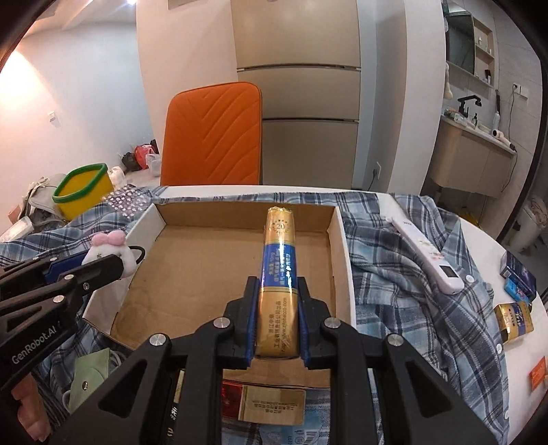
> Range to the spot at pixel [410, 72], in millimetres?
Around 616mm.
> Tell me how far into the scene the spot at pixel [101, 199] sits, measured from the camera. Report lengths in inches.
Depth: 11.4in.
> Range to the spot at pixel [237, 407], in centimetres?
8.3cm from the camera.
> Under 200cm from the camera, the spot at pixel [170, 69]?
Yep
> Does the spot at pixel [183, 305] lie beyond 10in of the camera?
Nope
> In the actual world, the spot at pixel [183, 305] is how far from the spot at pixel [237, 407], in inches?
5.1in or so.
